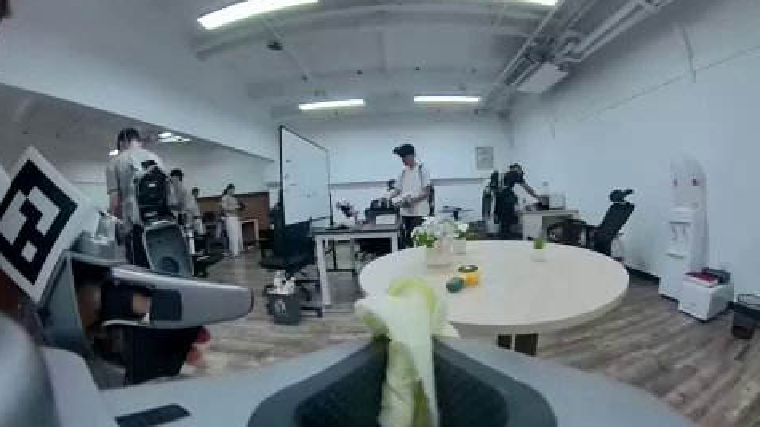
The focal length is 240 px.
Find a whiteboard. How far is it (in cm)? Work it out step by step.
Pixel: (303, 160)
Edge pixels: (303, 137), (306, 219)
Apparent span = √((306 - 303)² + (219 - 137)²) = 82 px
Actual span ≈ 91.8 cm
Depth = focal length × actual span / apparent span = 240 × 91.8 / 82 = 268.7 cm
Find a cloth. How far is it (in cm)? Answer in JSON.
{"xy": [407, 314], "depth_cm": 9.9}
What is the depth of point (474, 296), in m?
0.634
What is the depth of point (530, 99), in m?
4.642
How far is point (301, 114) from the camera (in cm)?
543.7
